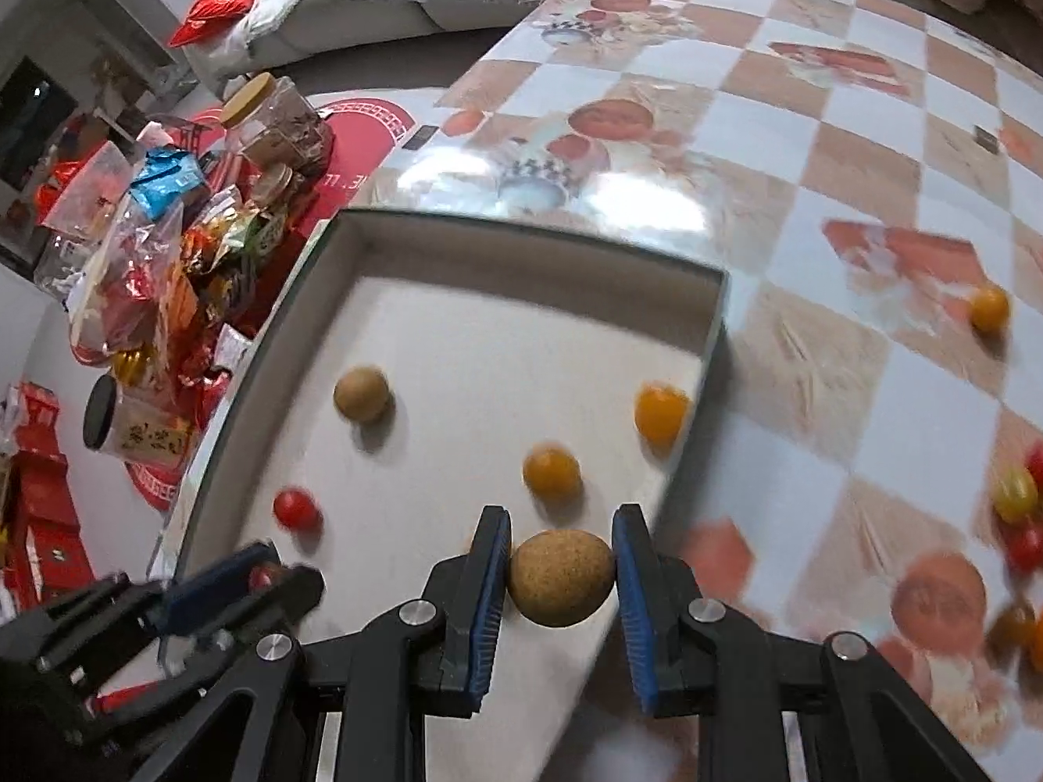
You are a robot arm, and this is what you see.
From the camera's view, a person staring at the red tomato @ x=294, y=510 hears 'look at the tangerine @ x=663, y=405'. Which way do they turn, right or left?
right
If the image were flipped so that up becomes down, which side of the tangerine @ x=663, y=405 would the red tomato @ x=294, y=510 be on, left or right?
left
